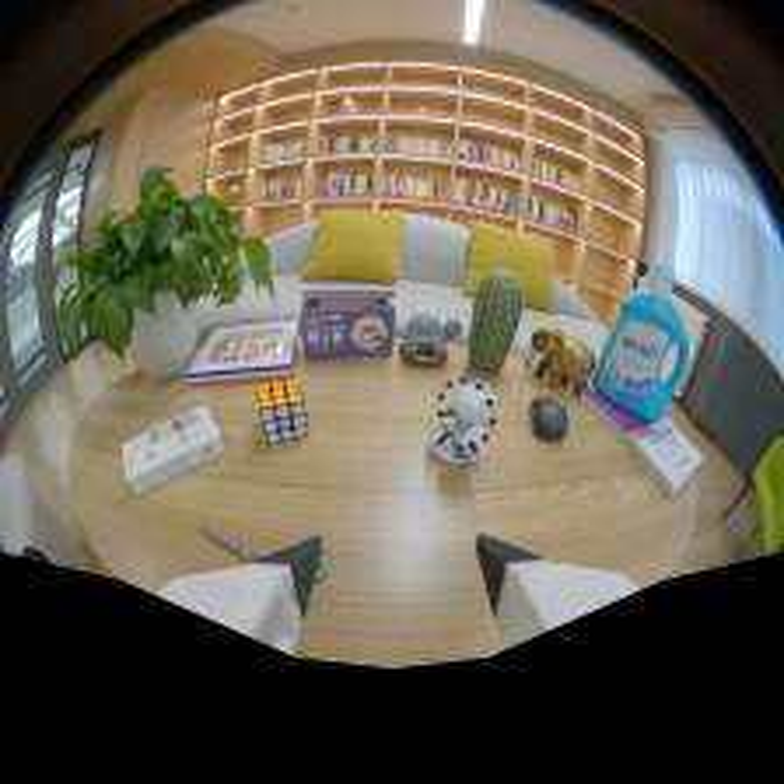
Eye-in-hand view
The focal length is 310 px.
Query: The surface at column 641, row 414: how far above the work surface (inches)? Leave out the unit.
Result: 1.1
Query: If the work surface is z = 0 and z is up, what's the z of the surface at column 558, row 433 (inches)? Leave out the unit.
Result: 0.7
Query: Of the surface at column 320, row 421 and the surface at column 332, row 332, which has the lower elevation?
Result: surface at column 320, row 421
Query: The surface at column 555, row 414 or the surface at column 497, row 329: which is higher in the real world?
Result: surface at column 497, row 329
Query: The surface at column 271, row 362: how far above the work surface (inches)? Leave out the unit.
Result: 1.0
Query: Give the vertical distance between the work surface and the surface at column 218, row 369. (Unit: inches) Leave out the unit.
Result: 1.0
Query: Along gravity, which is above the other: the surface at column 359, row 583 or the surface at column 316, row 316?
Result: surface at column 316, row 316
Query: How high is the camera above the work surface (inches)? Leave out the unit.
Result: 10.2
